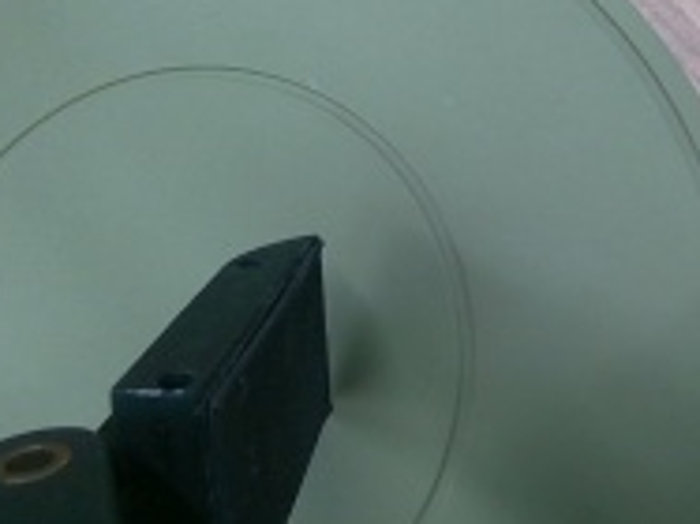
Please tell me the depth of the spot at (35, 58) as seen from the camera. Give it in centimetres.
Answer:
14 centimetres.
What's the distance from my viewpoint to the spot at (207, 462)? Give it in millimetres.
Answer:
67 millimetres.
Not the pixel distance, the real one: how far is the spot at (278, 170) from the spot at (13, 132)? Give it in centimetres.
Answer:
5 centimetres.
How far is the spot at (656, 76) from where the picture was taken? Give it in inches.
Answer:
4 inches.
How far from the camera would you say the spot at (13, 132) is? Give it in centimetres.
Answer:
14 centimetres.
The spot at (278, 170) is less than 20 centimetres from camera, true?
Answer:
Yes.
